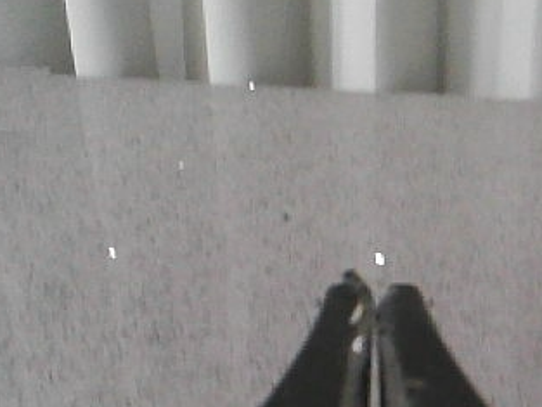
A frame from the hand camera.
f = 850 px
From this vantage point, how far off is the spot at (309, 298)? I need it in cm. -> 46.3
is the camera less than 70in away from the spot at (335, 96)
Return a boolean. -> true
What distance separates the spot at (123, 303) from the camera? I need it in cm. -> 47.3
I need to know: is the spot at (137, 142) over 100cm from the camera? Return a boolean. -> false
